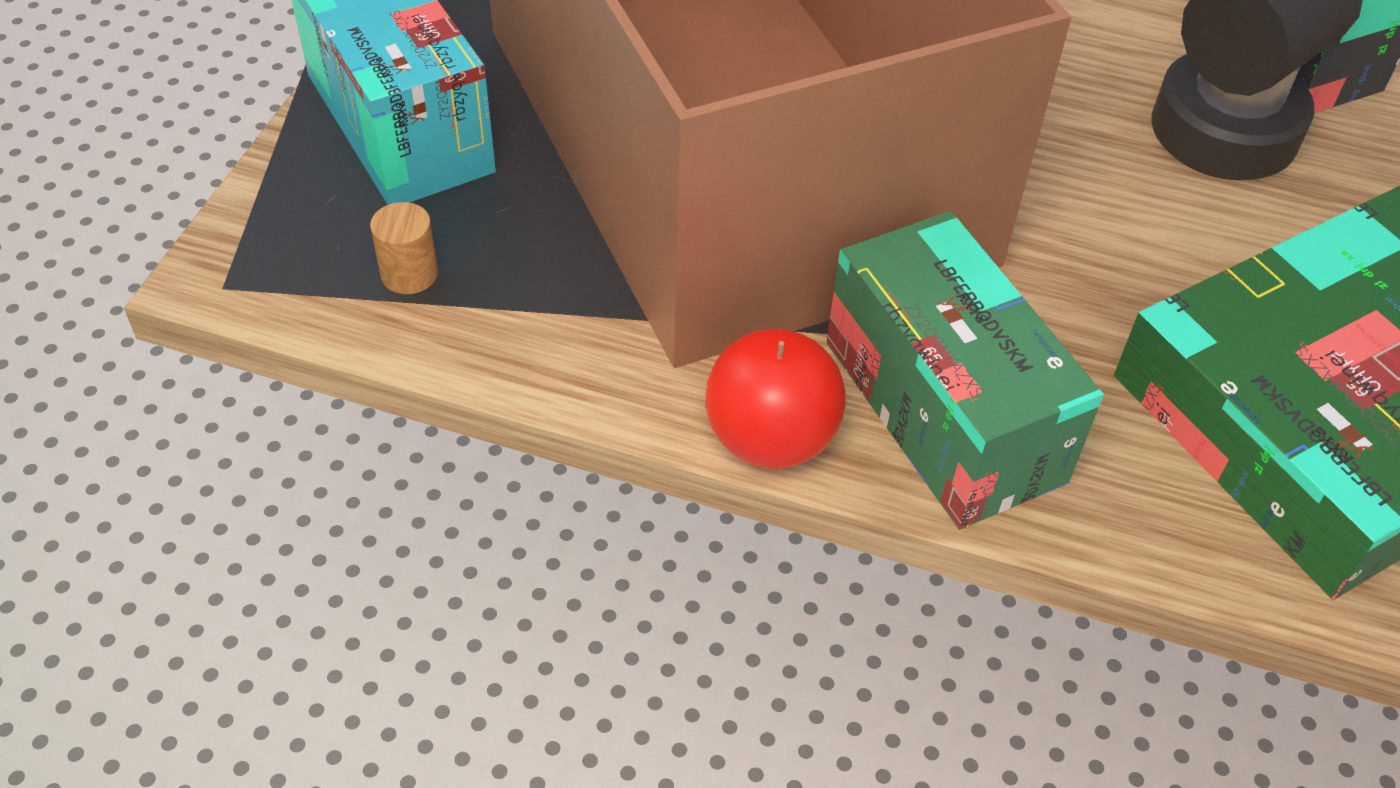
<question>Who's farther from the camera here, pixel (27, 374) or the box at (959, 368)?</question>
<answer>pixel (27, 374)</answer>
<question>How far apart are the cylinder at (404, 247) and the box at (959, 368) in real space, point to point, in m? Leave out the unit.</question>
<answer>0.296</answer>
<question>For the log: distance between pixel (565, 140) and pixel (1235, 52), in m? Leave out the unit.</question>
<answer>0.378</answer>
